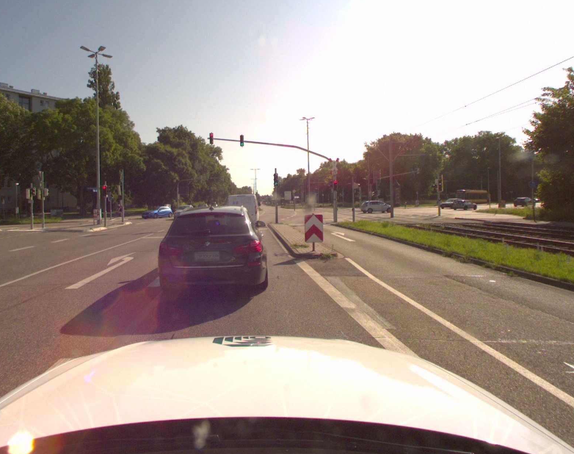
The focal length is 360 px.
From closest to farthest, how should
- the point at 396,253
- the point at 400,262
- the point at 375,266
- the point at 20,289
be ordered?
the point at 20,289, the point at 375,266, the point at 400,262, the point at 396,253

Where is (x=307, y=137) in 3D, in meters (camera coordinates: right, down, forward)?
(2.60, -13.67, 55.18)

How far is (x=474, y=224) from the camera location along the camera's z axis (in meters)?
25.2

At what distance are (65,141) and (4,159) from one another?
913 cm

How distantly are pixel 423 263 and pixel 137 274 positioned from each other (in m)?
6.75

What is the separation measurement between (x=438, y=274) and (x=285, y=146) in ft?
66.6

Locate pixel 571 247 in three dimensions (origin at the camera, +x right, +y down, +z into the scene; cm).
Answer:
(960, 62, 1400)

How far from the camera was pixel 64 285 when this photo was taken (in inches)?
257

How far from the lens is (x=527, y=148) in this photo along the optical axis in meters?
31.2

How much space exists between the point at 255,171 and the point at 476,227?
58198 millimetres

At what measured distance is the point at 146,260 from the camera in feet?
30.9

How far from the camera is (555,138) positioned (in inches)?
1093

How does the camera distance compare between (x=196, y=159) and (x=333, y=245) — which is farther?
(x=196, y=159)

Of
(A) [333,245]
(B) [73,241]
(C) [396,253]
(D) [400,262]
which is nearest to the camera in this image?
(D) [400,262]

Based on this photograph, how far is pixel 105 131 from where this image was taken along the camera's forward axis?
146 feet

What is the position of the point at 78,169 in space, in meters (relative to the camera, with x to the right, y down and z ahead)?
(-31.67, -8.39, 48.99)

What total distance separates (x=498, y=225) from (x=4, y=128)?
2344 inches

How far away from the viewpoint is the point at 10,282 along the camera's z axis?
22.4 ft

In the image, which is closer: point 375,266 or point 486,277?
point 486,277

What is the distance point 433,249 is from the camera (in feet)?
39.0

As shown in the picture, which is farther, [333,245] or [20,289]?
[333,245]

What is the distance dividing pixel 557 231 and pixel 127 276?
20.6 meters

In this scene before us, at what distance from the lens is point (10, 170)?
4291cm
